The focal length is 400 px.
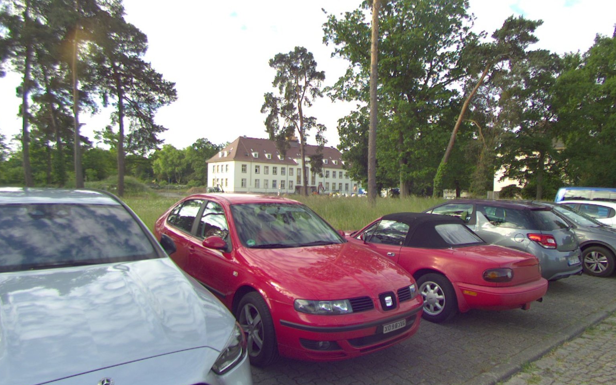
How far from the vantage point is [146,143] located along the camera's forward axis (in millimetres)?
43342

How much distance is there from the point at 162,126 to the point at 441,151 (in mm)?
32472

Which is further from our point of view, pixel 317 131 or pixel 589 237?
pixel 317 131

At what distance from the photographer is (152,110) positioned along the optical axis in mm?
46403

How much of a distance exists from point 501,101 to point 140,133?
125ft

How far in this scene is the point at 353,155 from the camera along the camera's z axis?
239ft

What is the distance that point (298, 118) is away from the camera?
58693 millimetres

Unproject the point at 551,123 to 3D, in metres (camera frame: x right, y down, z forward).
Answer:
(32.09, -8.76, 52.21)

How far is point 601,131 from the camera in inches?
2167

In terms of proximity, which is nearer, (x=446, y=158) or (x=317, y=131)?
(x=446, y=158)

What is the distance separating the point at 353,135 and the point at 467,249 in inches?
2696

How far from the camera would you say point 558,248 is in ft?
20.7

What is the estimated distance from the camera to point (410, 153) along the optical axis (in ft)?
156

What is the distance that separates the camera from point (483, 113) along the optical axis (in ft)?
144

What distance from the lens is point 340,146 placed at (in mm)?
76083

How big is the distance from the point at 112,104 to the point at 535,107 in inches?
1970

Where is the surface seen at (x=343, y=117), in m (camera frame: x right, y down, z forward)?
(6.87, -13.85, 76.29)

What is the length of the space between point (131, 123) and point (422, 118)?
37904 mm

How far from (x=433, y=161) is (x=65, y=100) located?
144 ft

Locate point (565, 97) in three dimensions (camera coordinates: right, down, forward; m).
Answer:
(31.83, -11.36, 49.09)

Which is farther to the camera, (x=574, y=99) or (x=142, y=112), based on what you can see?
(x=574, y=99)

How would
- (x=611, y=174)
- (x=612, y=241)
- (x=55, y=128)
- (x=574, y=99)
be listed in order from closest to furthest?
(x=612, y=241) → (x=55, y=128) → (x=611, y=174) → (x=574, y=99)

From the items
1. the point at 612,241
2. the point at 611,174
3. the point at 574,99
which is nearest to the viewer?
the point at 612,241
